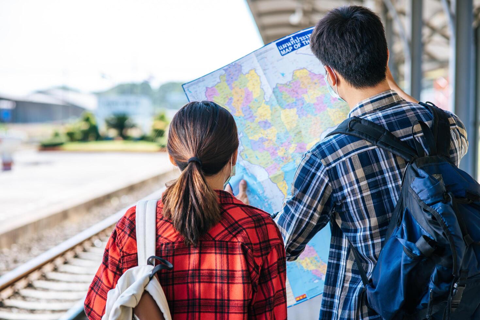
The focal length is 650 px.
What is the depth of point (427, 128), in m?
1.63
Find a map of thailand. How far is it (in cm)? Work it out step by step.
Position in the image: (277, 134)
Opposite edges: (262, 47), (306, 299)
Span in the image = √((306 - 262)² + (299 - 47)²) = 256 px
True span ≈ 85.0 cm
Distance from the camera = focal length · true span / span in the image = 650 · 85.0 / 256 = 215.8 cm
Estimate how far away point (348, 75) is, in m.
1.74
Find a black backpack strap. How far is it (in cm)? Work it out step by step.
Position in the image: (375, 136)
Opposite edges: (340, 123), (417, 155)
Span in the image = √((417 - 340)² + (155 - 123)²) = 83 px
True span ≈ 21.2 cm
Distance from the camera = focal length · true span / span in the image = 650 · 21.2 / 83 = 166.0 cm
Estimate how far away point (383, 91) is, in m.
1.74
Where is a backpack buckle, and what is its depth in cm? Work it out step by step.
Position in the image: (457, 295)
Opposite edges: (453, 311), (460, 285)
Span in the image = √((460 - 453)² + (311 - 285)²) = 27 px
True span ≈ 6.3 cm
Distance from the camera = focal length · true span / span in the image = 650 · 6.3 / 27 = 151.7 cm
